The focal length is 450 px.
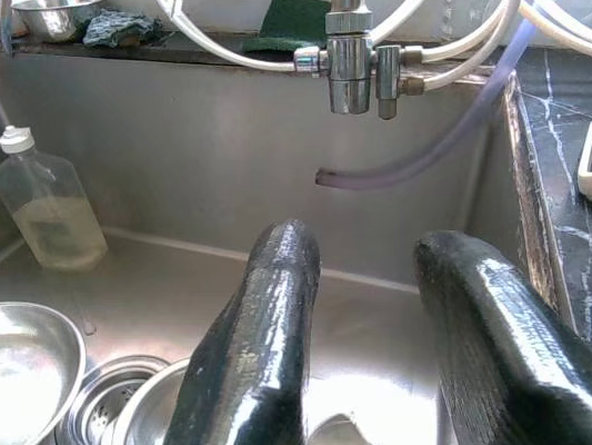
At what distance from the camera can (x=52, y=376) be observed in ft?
1.32

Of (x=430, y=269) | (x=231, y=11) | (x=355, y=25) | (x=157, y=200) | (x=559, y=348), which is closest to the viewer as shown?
(x=559, y=348)

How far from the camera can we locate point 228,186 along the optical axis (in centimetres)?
47.0

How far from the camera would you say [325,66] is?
25.0cm

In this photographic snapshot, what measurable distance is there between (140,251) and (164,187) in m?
0.10

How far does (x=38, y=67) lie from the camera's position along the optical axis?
0.46 m

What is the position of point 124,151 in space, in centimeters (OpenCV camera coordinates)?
(-18.8, -7.8, 49.1)

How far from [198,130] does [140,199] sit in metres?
0.14

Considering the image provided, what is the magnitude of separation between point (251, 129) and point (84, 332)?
0.27 m

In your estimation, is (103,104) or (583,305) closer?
(583,305)

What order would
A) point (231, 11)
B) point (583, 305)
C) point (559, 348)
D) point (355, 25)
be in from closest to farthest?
point (559, 348) < point (583, 305) < point (355, 25) < point (231, 11)

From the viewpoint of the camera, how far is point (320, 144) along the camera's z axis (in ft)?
1.33

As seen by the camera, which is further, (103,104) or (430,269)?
(103,104)

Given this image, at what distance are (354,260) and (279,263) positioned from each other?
0.40 meters

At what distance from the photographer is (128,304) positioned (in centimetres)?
48.6

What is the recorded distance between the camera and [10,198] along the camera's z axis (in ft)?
1.52

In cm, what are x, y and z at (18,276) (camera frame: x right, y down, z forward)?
(-32.6, 6.3, 52.3)

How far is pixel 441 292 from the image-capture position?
0.08 metres

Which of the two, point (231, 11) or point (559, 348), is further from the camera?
point (231, 11)

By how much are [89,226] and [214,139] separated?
191 mm

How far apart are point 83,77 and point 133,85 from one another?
0.191 ft

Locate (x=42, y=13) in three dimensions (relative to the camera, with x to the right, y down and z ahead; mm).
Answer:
(-245, -202, 436)

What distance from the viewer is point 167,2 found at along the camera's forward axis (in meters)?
0.37
